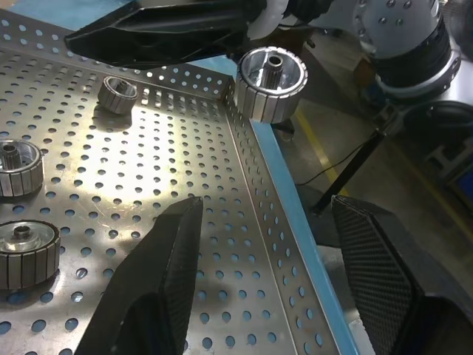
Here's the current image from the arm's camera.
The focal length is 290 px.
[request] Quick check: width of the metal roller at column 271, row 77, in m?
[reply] Around 0.033 m.
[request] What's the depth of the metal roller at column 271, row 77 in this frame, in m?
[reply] Around 0.151 m.
